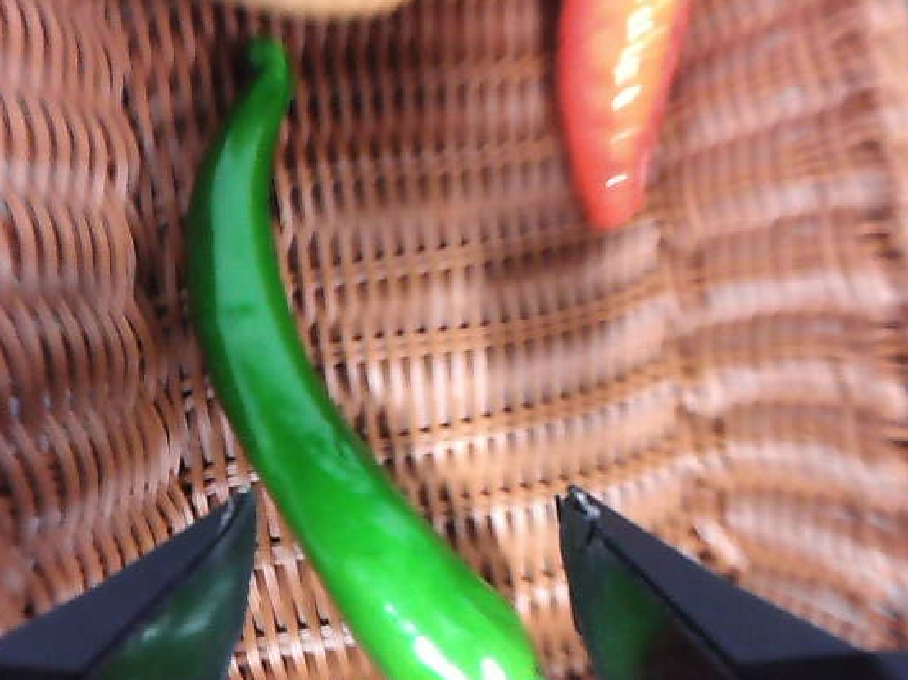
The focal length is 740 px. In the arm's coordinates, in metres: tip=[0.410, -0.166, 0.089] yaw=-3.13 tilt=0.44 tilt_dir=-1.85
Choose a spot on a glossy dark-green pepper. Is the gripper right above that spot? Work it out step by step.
Glossy dark-green pepper: at (443, 636)
Spot straight below the gripper: (391, 510)
Offset right in the picture ≈ 0.010 m
Offset up in the picture ≈ -0.026 m
Picture right, in the arm's axes = (cos(yaw), sin(yaw)) = (cos(-3.13), sin(-3.13)) = (-1.000, -0.012)
Picture up, in the arm's axes = (-sin(yaw), cos(yaw)) = (0.012, -1.000)
Move = offset right × picture right + offset up × picture up = 0.010 × (-1.000, -0.012) + (-0.026) × (0.012, -1.000) = (-0.010, 0.026) m
New position = tip + move = (0.410, -0.166) + (-0.010, 0.026) = (0.400, -0.140) m
Length of the move = √((-0.010)² + 0.026²) = 0.028 m
Lined up (within 0.02 m)? 0.028 ≥ 0.02, so no
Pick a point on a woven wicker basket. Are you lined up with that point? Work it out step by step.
Woven wicker basket: at (705, 362)
Spot straight below the gripper: (391, 510)
Offset right in the picture ≈ 0.086 m
Offset up in the picture ≈ 0.033 m
Picture right, in the arm's axes = (cos(yaw), sin(yaw)) = (cos(-3.13), sin(-3.13)) = (-1.000, -0.012)
Picture up, in the arm's axes = (-sin(yaw), cos(yaw)) = (0.012, -1.000)
Move = offset right × picture right + offset up × picture up = 0.086 × (-1.000, -0.012) + 0.033 × (0.012, -1.000) = (-0.086, -0.034) m
New position = tip + move = (0.410, -0.166) + (-0.086, -0.034) = (0.324, -0.200) m
Length of the move = √((-0.086)² + (-0.034)²) = 0.092 m
Lined up (within 0.02 m)? 0.092 ≥ 0.02, so no
